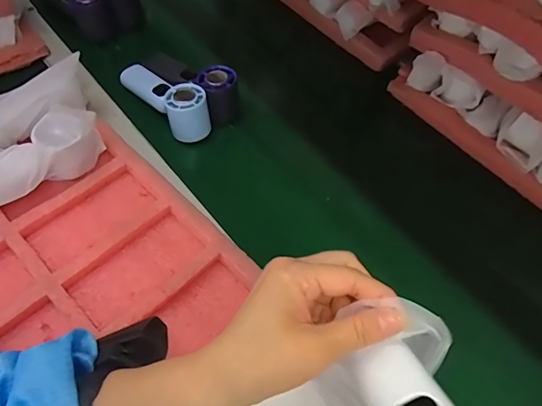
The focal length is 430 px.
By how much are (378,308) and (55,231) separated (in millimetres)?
373

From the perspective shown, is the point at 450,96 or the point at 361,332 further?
the point at 450,96

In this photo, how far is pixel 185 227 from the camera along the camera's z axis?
476mm

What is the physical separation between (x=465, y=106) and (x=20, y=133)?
57.8 cm

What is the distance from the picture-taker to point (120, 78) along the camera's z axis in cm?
61.2

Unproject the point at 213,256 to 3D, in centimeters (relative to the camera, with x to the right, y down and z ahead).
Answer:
(-6.1, 5.6, 44.2)

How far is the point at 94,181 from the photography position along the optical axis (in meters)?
0.489

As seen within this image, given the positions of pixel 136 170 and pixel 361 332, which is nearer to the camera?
pixel 361 332

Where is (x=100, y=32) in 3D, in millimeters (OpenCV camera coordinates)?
(-270, -267, 669)

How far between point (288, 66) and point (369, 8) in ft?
0.726

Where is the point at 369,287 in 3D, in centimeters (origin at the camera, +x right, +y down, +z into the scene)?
(5.8, 5.1, 25.4)

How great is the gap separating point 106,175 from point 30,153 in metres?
0.083

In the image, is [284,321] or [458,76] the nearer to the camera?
[284,321]

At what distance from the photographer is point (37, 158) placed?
457 mm

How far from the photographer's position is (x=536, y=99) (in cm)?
54.0

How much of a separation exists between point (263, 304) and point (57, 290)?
261 mm

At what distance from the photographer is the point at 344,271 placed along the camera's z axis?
0.257 metres

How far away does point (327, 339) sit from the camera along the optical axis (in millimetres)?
236

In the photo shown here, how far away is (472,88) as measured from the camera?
1.943 feet

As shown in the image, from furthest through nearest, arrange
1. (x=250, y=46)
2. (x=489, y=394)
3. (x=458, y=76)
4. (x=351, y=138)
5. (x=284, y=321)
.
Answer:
(x=250, y=46)
(x=351, y=138)
(x=458, y=76)
(x=489, y=394)
(x=284, y=321)

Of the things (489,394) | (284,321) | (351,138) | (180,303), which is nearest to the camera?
(284,321)

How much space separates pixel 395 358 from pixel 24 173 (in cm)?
41.0

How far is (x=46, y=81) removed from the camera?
1.632 feet
